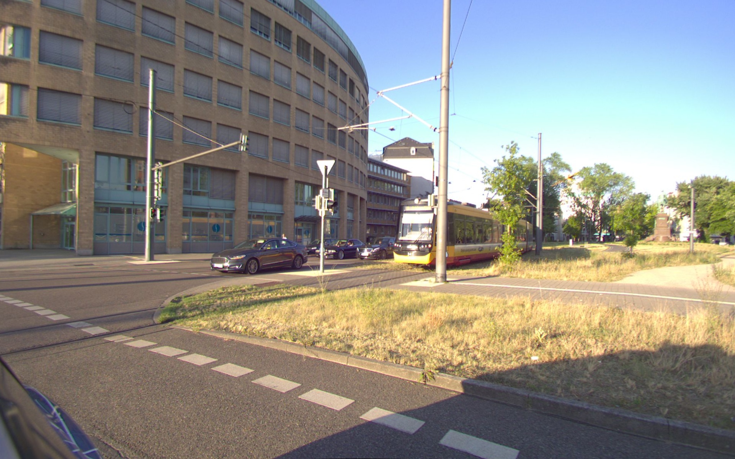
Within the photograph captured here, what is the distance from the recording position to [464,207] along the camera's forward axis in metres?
20.0

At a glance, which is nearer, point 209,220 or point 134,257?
point 134,257

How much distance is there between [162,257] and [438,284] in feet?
73.2

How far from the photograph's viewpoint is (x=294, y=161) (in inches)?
1486

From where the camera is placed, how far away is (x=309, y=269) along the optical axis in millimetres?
16943

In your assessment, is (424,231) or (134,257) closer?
(424,231)

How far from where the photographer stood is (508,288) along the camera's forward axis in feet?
33.7

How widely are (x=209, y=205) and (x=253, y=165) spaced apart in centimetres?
509

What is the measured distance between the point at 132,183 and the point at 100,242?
24.6 ft

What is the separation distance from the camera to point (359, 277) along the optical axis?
13780 millimetres

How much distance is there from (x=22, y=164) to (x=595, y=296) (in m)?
40.6

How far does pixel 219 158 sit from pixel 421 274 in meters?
21.9

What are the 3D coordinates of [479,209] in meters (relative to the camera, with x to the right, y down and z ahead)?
(6.97, -1.11, 22.56)

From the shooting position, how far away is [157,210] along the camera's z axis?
78.4 ft

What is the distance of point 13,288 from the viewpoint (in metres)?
9.97

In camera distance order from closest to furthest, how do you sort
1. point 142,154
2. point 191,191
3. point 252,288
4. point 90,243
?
point 252,288
point 90,243
point 142,154
point 191,191

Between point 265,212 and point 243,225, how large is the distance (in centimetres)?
336

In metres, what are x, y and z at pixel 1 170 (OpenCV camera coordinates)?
(-28.90, -4.54, 30.65)

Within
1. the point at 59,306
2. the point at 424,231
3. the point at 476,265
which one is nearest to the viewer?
the point at 59,306

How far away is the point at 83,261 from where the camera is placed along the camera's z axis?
22051 millimetres

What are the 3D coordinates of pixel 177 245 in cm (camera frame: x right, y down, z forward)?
(-1382, 126, 2862)

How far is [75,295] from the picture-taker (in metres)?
8.70

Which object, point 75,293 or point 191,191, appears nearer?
point 75,293
